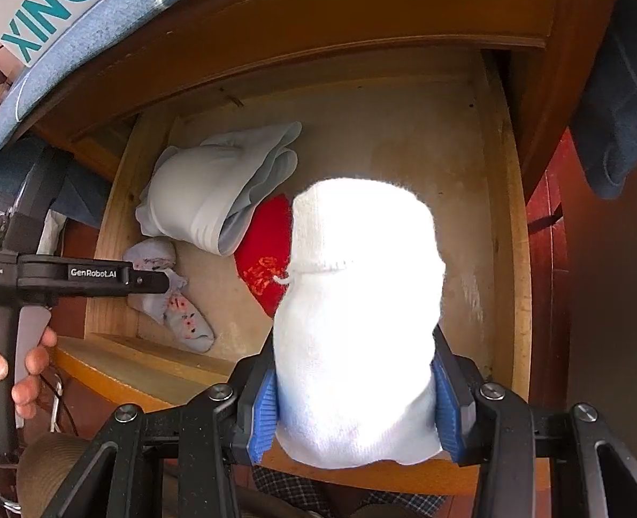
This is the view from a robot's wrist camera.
1. Order the surface at <315, 213> and the surface at <186, 189> by distance to the camera: which is closest?
surface at <315, 213>
2. For the surface at <485, 9> and the surface at <210, 297>, whose distance to the camera is larger?
surface at <210, 297>
3. How far is the white rolled cloth seen at <357, 310> from where the picture was taken in mm? Digits only.
82
4. Please compute the straight-line distance between the surface at <485, 9> and the white rolled cloth seen at <357, 310>. (in mm) Digits only.
131
5. Need to know if the surface at <367, 60> is further from the camera than the surface at <291, 429>.
yes
6. depth of the surface at <125, 393>
(in mm) Digits only.
146
